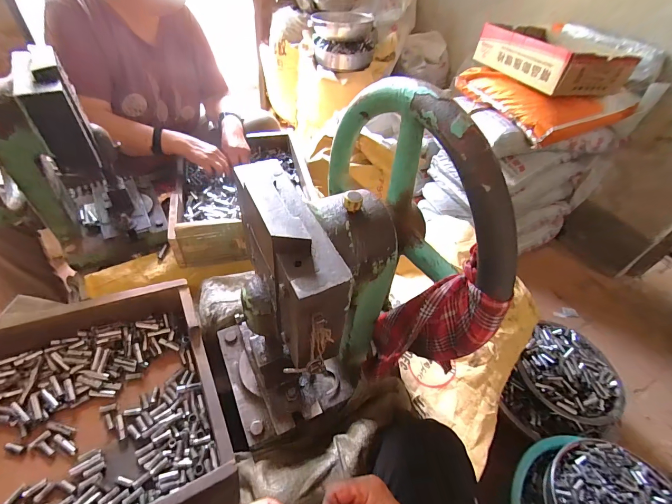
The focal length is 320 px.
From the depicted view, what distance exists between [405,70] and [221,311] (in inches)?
70.23

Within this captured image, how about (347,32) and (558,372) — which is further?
(347,32)

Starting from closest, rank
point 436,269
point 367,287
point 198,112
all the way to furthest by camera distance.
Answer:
point 436,269
point 367,287
point 198,112

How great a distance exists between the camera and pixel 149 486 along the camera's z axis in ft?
1.504

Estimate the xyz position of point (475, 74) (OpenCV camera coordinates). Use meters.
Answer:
(0.508, -0.646, 1.177)

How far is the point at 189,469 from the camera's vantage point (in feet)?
1.542

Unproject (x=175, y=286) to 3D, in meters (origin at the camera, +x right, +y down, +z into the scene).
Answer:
(-0.301, 0.064, 0.607)

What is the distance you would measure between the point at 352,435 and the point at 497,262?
1.265 ft

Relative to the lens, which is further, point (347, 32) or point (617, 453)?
point (347, 32)

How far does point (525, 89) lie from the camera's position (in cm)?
105.6

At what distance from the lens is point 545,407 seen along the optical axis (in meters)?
0.857

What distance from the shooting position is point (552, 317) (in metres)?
1.400

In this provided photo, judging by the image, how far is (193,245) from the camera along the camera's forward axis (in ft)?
2.385

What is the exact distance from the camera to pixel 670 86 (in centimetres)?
100.8

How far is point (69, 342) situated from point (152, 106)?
732mm

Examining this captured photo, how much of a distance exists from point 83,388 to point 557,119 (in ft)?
4.690

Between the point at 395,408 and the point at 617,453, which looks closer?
the point at 395,408

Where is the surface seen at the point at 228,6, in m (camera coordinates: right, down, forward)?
(-0.681, -1.554, 2.043)

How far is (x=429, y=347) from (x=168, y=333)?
475 millimetres

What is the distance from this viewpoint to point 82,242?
0.752m

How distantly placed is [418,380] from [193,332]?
0.465 metres

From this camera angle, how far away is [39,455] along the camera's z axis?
459mm

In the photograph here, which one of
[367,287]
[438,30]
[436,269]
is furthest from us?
[438,30]
